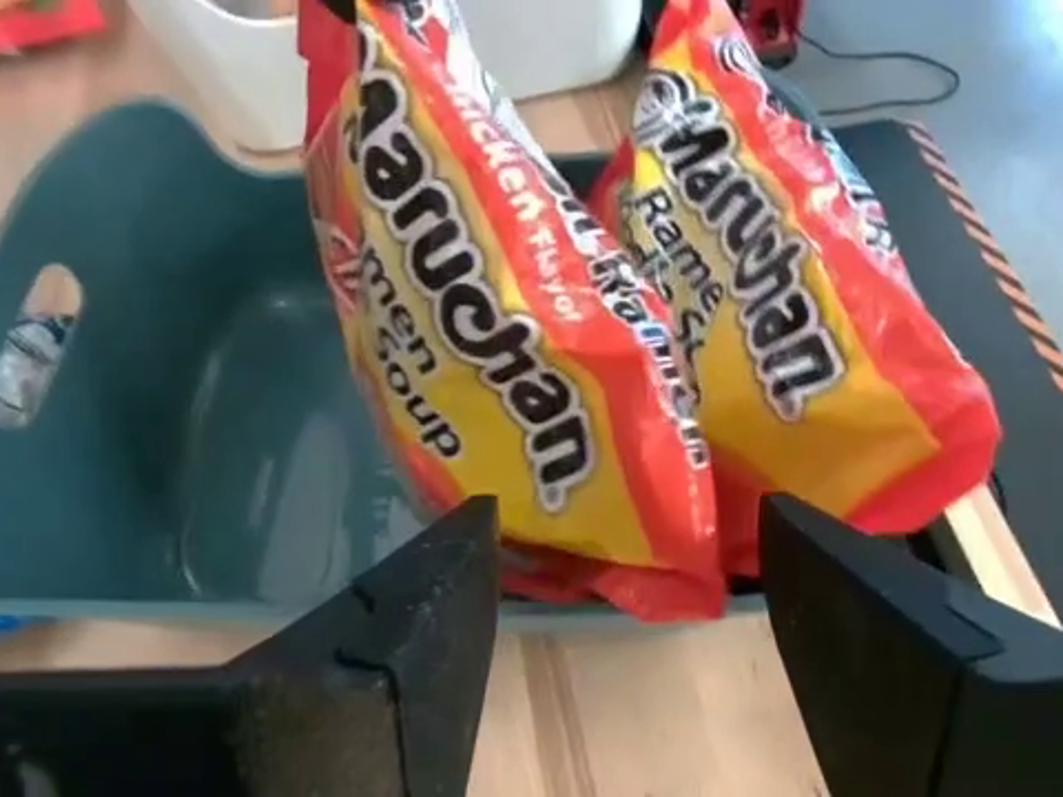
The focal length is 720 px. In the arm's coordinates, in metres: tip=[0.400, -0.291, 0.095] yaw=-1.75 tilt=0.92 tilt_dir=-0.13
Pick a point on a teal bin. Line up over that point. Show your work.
Teal bin: at (116, 421)
Spot straight below the gripper: (640, 521)
Gap right in the picture ~ -0.147 m
Gap up in the picture ~ 0.060 m
Picture right, in the arm's axes = (cos(yaw), sin(yaw)) = (cos(-1.75), sin(-1.75)) = (-0.178, -0.984)
Picture up, in the arm's axes = (-sin(yaw), cos(yaw)) = (0.984, -0.178)
Move = gap right * picture right + gap up * picture up = -0.147 * (-0.178, -0.984) + 0.060 * (0.984, -0.178) = (0.085, 0.134) m
New position = tip + move = (0.400, -0.291) + (0.085, 0.134) = (0.485, -0.157) m
Length of the move = sqrt(0.085**2 + 0.134**2) = 0.159 m
Lined up before moving (within 0.02 m)? 0.159 >= 0.02, so no
